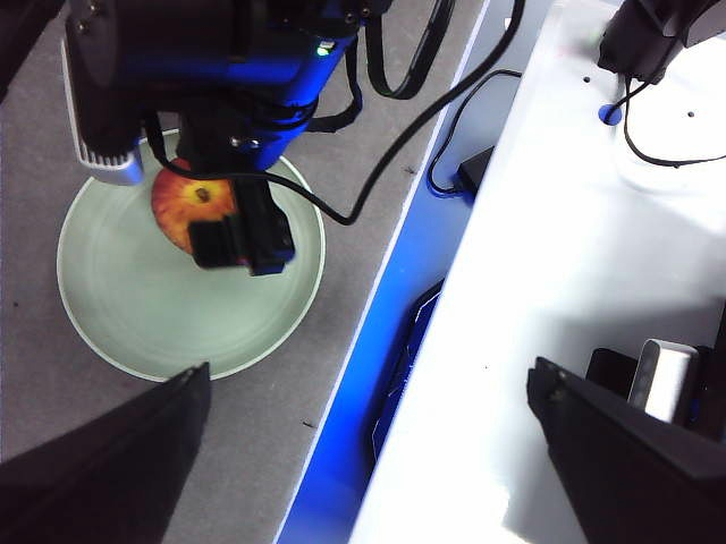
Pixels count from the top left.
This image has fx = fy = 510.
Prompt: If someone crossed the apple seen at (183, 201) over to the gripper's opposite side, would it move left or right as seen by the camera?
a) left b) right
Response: b

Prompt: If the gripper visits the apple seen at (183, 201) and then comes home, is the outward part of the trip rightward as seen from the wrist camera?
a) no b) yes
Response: a

